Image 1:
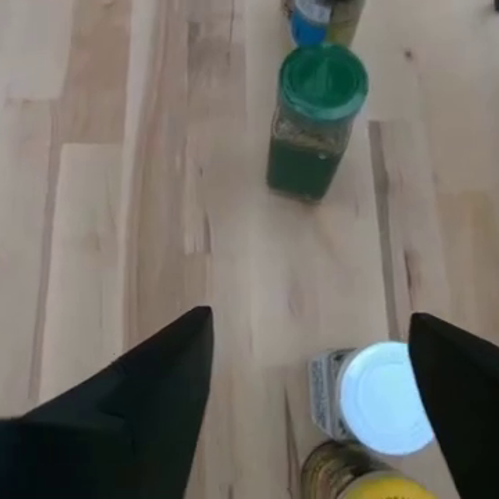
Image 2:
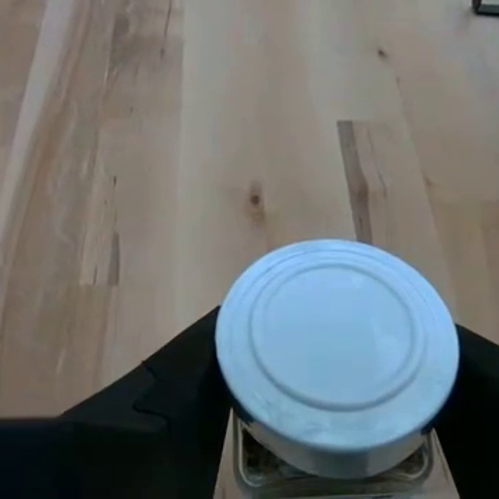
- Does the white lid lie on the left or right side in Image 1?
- right
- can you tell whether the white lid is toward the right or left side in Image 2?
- right
